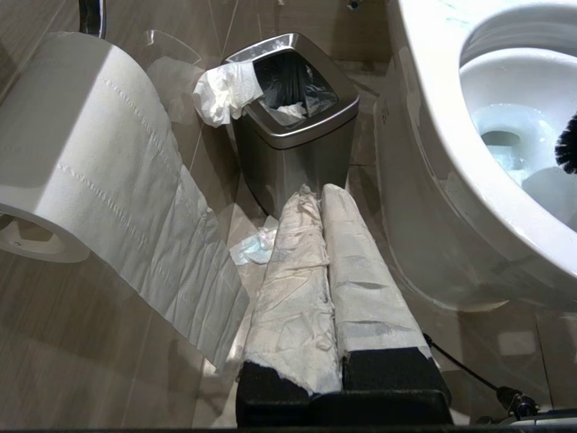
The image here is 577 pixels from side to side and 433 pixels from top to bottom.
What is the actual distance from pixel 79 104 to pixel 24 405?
0.816 feet

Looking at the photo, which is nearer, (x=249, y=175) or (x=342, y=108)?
(x=342, y=108)

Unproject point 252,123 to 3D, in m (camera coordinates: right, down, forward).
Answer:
(-0.060, -0.152, 0.643)

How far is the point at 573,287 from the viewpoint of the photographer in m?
0.349

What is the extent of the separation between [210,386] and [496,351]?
527mm

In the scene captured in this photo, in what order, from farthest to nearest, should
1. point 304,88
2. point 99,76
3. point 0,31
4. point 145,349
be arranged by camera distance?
1. point 304,88
2. point 145,349
3. point 0,31
4. point 99,76

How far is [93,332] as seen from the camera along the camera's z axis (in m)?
0.374

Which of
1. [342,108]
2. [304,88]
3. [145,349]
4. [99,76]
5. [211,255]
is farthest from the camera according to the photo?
[304,88]

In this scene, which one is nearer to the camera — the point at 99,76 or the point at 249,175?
the point at 99,76

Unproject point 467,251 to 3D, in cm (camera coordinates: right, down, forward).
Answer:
(21.5, 4.2, 47.0)

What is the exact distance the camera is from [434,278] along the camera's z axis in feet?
2.193

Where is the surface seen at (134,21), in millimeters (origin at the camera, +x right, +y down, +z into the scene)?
(-159, -200, 399)

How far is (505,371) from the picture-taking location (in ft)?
2.259

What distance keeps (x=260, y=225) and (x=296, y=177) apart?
224mm

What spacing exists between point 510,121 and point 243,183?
0.556 metres

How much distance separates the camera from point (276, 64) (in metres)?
0.738

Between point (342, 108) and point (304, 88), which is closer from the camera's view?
point (342, 108)

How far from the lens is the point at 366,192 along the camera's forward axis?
926 mm

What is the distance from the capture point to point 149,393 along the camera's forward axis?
0.508m

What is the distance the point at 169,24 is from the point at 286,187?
1.130ft

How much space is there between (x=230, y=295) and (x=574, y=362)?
25.64 inches

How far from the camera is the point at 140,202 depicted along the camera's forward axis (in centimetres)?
22.4

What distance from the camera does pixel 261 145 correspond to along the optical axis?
662 mm
